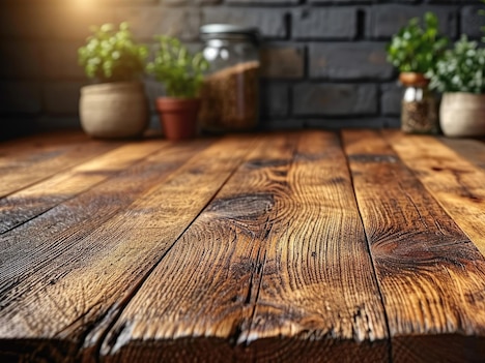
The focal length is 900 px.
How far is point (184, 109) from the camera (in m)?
1.603
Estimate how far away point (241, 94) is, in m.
1.681
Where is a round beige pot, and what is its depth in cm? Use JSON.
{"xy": [114, 110], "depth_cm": 157.9}
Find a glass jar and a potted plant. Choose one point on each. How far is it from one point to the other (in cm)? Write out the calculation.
Glass jar: pixel (230, 79), depth ~ 166.9 cm
Potted plant: pixel (414, 70), depth ~ 164.3 cm
Offset in the image plane ~ 34.0 cm
Depth offset = 166.9 - 164.3 = 2.6 cm
Total distance = sqrt(offset in the image plane**2 + depth offset**2) = sqrt(34.0**2 + 2.6**2) = 34.1 cm
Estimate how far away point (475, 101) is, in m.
1.586
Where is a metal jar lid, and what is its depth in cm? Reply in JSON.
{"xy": [229, 32], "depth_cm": 165.6}
